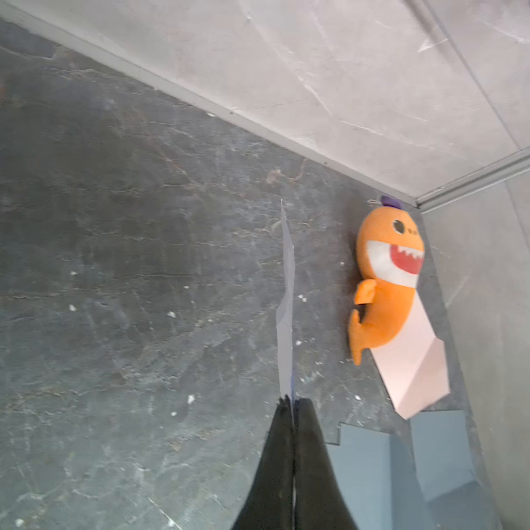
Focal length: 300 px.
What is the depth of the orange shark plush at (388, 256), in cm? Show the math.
Real size ≈ 21.1 cm
Endpoints: (380, 346), (394, 199)
Size in the image = √((394 - 380)² + (346 - 199)²) = 148 px
Distance from the camera = focal length · real size / size in the image = 300 · 21.1 / 148 = 42.8 cm
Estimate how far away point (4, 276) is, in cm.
19.4
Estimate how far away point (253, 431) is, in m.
0.28
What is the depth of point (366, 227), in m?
0.45
